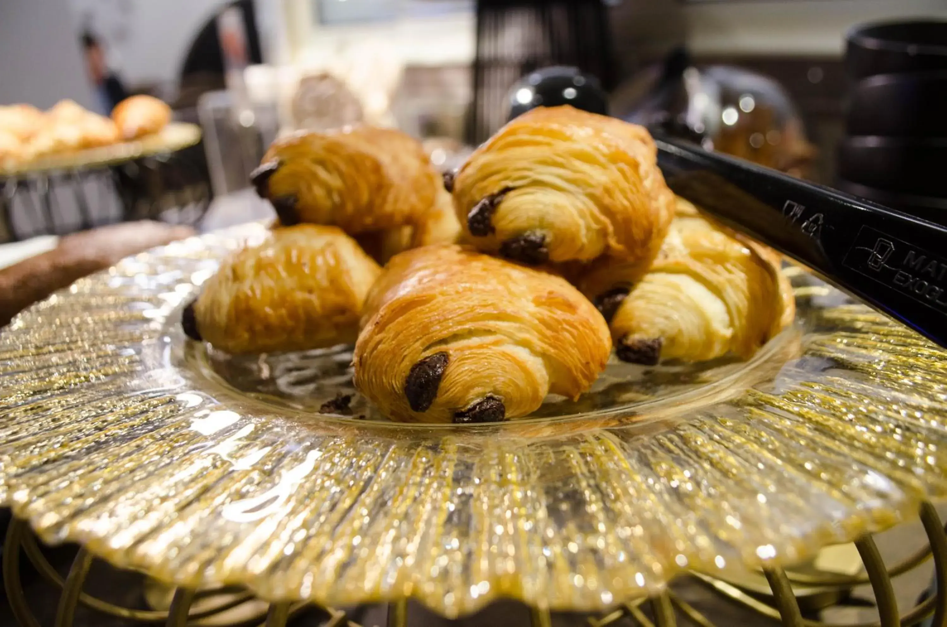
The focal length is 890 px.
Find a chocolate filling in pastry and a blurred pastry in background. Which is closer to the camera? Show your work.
Chocolate filling in pastry: at (425, 381), depth ≈ 25.3 cm
Blurred pastry in background: at (285, 294), depth ≈ 30.8 cm
Compare the depths: 25.3 < 30.8
Closer: chocolate filling in pastry
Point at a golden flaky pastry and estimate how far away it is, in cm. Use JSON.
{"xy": [473, 338], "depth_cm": 26.2}
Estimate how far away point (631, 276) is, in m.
0.308
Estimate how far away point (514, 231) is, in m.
0.286
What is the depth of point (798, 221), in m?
0.278
